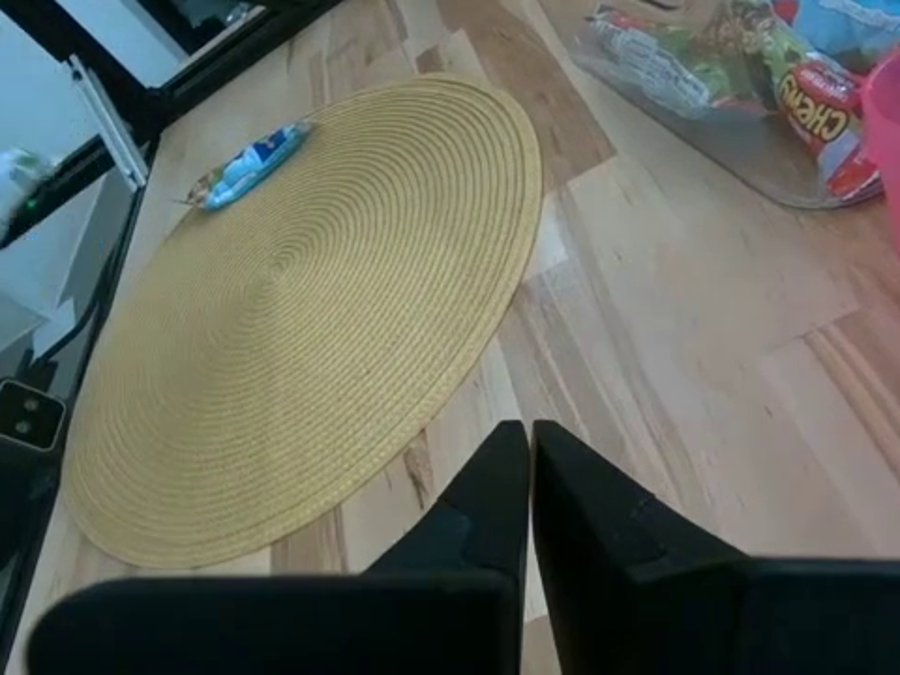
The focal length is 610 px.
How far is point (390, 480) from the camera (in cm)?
26.4
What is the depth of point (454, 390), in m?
0.274
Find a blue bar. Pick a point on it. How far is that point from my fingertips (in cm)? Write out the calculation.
Where the fingertips would meet: at (529, 441), depth ≈ 10.9 cm
Blue bar: at (250, 167), depth ≈ 48.0 cm
Forward = object depth - fingertip depth = 48.0 - 10.9 = 37.1 cm
Right of the fingertips ≈ -18.5 cm
Down from the fingertips ≈ -15.3 cm
Distance = sqrt(forward^2 + right^2 + down^2) = sqrt(37.1^2 + (-18.5)^2 + (-15.3)^2) = 44.2 cm
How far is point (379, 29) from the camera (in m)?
0.550
